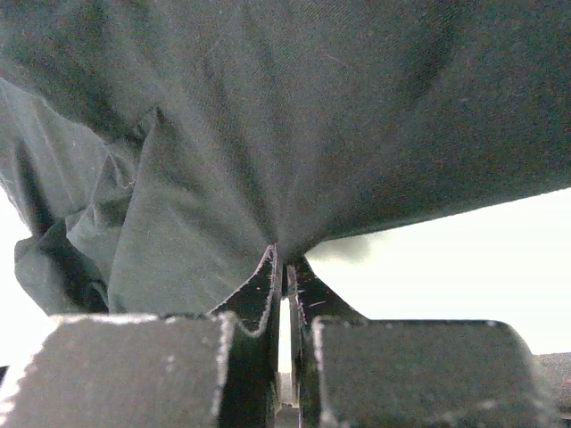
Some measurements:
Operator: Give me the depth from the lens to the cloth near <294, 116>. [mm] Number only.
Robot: 133
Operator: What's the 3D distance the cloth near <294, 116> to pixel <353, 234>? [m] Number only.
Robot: 0.053
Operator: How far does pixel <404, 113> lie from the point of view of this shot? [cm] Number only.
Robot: 11.1
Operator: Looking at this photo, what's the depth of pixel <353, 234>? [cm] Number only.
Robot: 14.3
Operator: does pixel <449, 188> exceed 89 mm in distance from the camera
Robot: yes
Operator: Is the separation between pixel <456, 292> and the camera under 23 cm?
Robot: yes
